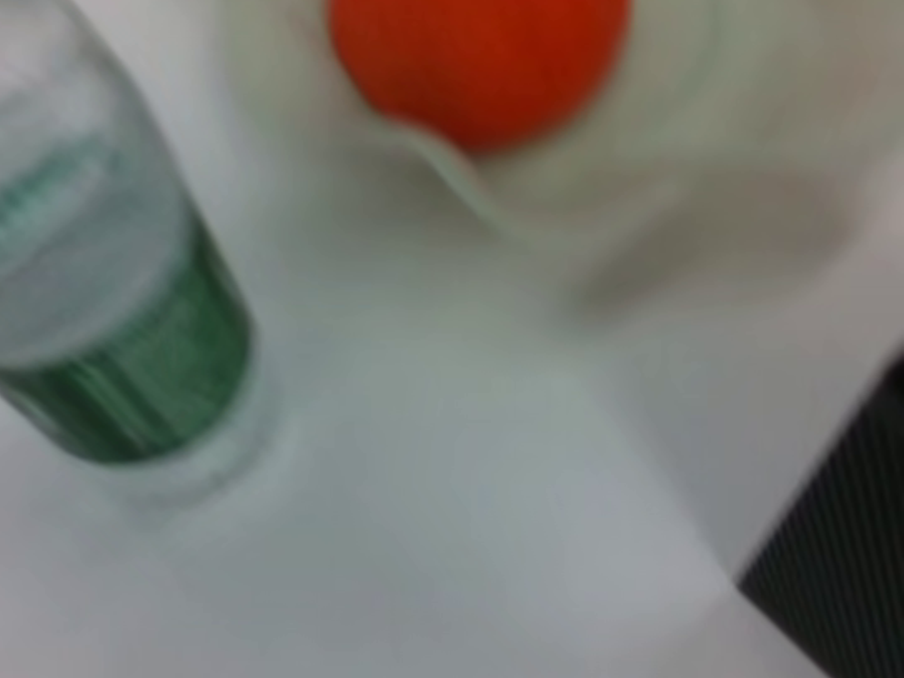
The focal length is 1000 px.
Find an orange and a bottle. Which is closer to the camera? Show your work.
Orange: pixel (480, 35), depth ≈ 25.7 cm
Bottle: pixel (74, 269), depth ≈ 17.5 cm
Compare the depths: 17.5 < 25.7
Closer: bottle
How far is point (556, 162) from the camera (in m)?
0.289
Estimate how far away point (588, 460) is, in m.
0.252
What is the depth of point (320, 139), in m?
0.306
